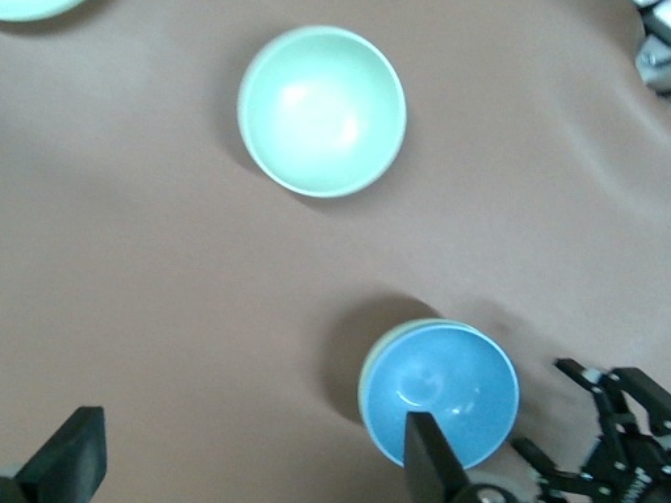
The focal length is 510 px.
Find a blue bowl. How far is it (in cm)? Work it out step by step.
Position in the image: (436, 365)
Opposite edges: (358, 388), (517, 397)
Apparent size = √((517 - 358)² + (397 - 388)²) = 159 px
Physical size ≈ 13.7 cm
Distance = focal length · physical size / apparent size = 510 · 13.7 / 159 = 43.9 cm
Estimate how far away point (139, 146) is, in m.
0.460
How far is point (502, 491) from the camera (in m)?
0.104
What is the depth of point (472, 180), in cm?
48.4
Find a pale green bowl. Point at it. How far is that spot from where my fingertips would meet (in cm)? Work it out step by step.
Where the fingertips would meet: pixel (255, 438), depth ≈ 16.4 cm
Pale green bowl: pixel (319, 103), depth ≈ 45.5 cm
Forward = object depth - fingertip depth = 45.5 - 16.4 = 29.1 cm
Right of the fingertips ≈ 3.9 cm
Down from the fingertips ≈ -19.0 cm
Total distance = √(forward² + right² + down²) = √(29.1² + 3.9² + (-19.0)²) = 35.0 cm
